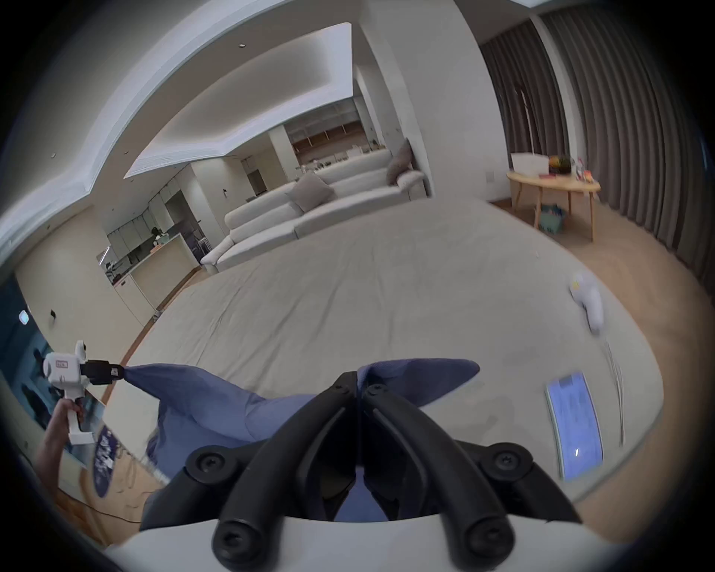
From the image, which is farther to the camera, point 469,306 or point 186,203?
point 186,203

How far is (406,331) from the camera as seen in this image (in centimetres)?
37.5

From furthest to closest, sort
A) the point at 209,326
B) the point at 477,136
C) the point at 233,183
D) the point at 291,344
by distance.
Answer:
the point at 233,183, the point at 477,136, the point at 209,326, the point at 291,344

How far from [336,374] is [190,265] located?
5.116 m

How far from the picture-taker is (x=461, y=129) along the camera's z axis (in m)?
1.280

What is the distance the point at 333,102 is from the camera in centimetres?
393.0

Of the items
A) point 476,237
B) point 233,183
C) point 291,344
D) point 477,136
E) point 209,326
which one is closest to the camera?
point 291,344

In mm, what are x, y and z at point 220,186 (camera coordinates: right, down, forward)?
(-3650, -2681, 4507)

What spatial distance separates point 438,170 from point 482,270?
1.477 meters

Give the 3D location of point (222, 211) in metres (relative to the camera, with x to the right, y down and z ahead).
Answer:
(-3.444, -1.917, 4.514)

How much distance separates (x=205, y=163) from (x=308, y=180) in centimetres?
419.7

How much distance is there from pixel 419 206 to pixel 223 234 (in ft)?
16.948

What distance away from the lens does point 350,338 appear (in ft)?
1.336

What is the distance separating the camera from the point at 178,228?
4.354 meters

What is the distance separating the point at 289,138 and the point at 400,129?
3.342 m

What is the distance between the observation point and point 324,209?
2.067 metres

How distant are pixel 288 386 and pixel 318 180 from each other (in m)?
2.330

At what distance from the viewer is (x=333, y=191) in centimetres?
224.7

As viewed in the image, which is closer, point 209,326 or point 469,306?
point 469,306

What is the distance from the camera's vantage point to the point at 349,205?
1.870 meters

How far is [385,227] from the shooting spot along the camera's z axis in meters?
0.807

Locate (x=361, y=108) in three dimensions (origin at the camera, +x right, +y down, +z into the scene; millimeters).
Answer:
(121, -4504, 4148)

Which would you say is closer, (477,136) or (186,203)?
(477,136)
